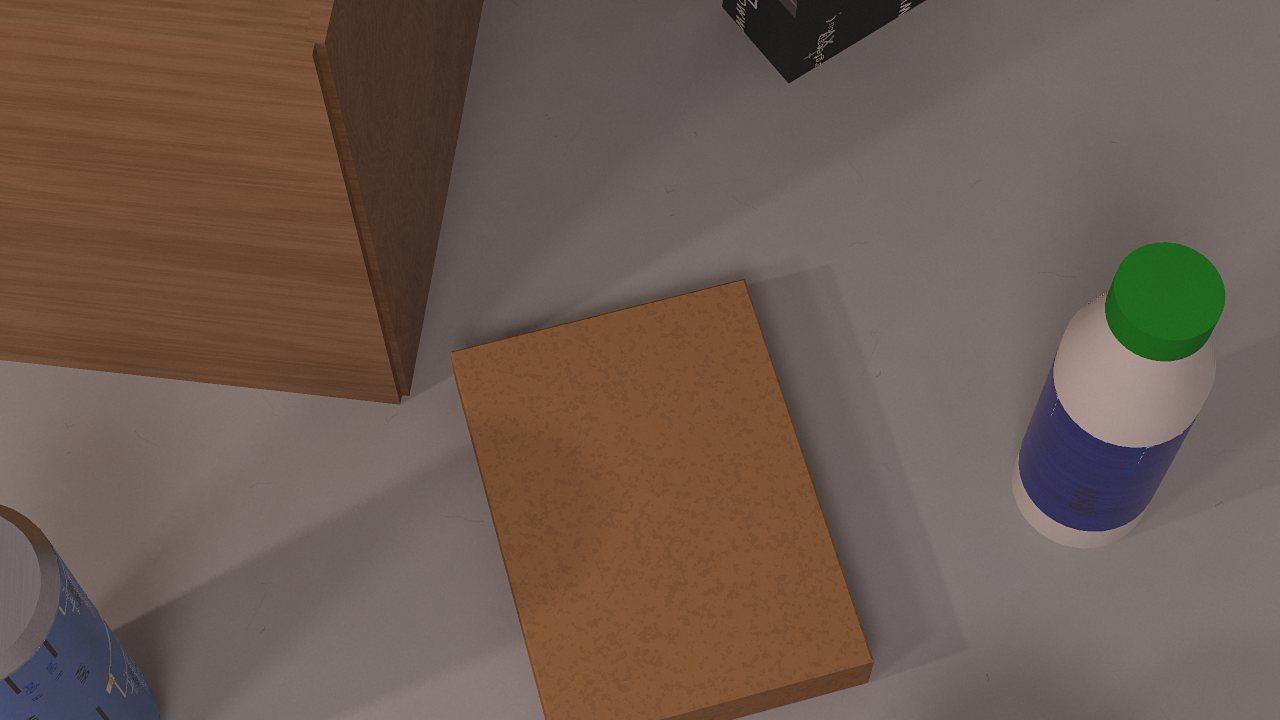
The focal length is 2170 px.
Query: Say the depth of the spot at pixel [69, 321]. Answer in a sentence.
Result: Relative to the camera, the spot at pixel [69, 321] sits at a depth of 27.4 inches.
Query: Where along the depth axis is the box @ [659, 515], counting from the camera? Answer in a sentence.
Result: The box @ [659, 515] is at a depth of 26.8 inches.
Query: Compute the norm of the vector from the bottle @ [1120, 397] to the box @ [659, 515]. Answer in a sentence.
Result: distance from the bottle @ [1120, 397] to the box @ [659, 515] is roughly 6.0 inches
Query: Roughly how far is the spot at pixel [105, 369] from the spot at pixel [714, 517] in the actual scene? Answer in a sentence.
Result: From the spot at pixel [105, 369] to the spot at pixel [714, 517] it is 8.4 inches.
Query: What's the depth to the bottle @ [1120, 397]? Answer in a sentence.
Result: The distance from the camera to the bottle @ [1120, 397] comes out to 23.9 inches.
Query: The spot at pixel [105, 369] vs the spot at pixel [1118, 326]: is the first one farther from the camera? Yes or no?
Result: yes
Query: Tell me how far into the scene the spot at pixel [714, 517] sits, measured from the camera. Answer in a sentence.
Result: The estimated depth of the spot at pixel [714, 517] from the camera is 26.8 inches.
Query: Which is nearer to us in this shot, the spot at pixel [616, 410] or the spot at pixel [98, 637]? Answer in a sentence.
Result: Of the spot at pixel [98, 637] and the spot at pixel [616, 410], the one nearer the lens is the spot at pixel [98, 637].
